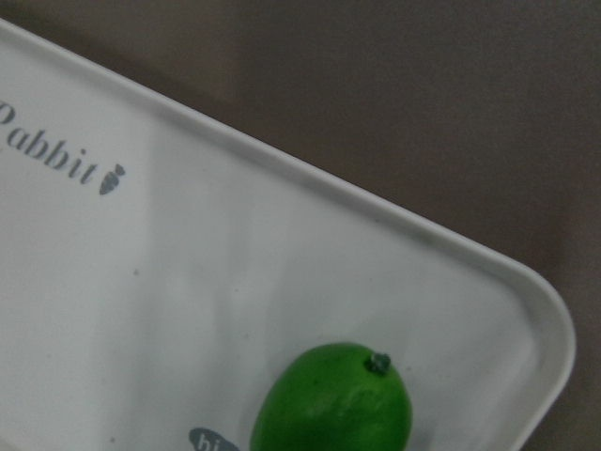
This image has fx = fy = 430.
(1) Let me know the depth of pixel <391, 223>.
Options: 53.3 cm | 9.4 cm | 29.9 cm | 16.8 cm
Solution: 16.8 cm
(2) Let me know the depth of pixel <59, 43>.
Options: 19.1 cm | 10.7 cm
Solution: 19.1 cm
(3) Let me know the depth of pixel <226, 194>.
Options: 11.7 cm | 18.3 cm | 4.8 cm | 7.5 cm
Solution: 18.3 cm
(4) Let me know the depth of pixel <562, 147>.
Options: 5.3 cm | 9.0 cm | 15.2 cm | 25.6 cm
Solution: 15.2 cm
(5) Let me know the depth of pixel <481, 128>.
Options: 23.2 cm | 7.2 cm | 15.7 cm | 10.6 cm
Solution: 15.7 cm
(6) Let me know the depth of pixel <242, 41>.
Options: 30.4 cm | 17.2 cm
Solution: 17.2 cm
